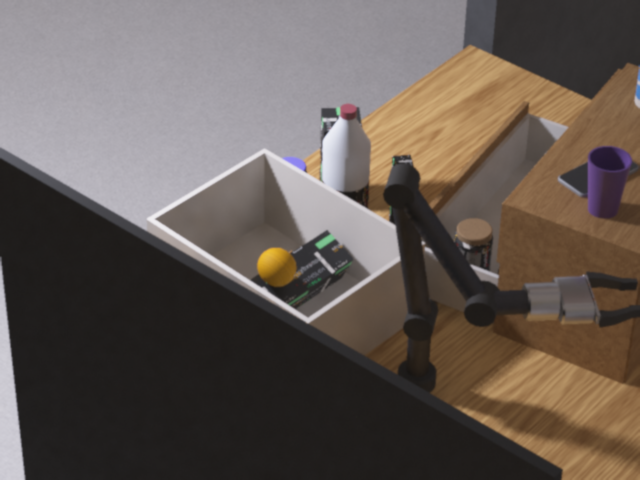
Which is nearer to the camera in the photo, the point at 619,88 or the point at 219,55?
the point at 619,88

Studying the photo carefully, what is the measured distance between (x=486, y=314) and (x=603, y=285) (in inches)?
8.71

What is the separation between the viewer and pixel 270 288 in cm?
346.0

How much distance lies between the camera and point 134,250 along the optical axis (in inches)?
118.40

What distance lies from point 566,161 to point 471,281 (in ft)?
1.36

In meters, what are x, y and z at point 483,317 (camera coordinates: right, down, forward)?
(0.263, 0.124, 3.111)

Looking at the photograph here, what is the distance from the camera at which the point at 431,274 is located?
3.52 meters

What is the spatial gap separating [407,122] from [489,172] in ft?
1.07

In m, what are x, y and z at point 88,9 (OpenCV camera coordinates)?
(-0.661, -0.659, 5.537)

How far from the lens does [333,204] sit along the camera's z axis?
11.653ft

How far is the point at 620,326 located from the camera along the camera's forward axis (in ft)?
10.93

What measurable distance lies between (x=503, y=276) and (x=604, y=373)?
247 millimetres

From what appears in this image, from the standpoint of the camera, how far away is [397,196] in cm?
311.1

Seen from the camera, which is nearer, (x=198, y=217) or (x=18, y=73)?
(x=198, y=217)

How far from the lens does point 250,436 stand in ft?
9.99

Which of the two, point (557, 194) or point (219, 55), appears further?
point (219, 55)

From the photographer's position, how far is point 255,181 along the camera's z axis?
365.0 cm

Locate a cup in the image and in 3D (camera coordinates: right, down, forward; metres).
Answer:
(607, 180), at (0.479, -0.099, 3.231)
